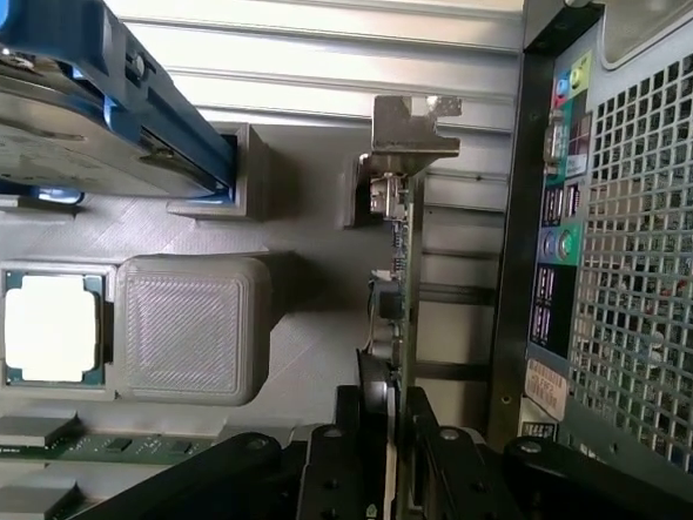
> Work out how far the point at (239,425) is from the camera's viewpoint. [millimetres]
228 millimetres
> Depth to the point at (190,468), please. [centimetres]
9.0 centimetres
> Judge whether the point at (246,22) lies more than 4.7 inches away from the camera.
yes
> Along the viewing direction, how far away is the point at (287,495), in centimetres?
9.7 centimetres
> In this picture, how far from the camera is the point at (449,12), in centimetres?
23.3 centimetres
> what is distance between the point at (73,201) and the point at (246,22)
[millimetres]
122 millimetres
